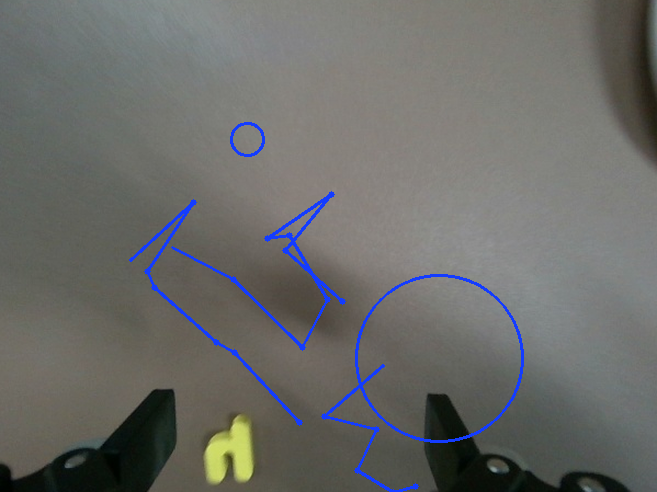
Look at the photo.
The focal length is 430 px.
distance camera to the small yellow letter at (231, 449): 0.22 m
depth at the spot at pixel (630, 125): 0.20 m
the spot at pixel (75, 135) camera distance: 0.20 m
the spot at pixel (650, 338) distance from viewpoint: 0.22 m
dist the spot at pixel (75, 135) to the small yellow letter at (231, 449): 0.17 m
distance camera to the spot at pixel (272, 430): 0.22 m
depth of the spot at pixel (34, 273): 0.21 m
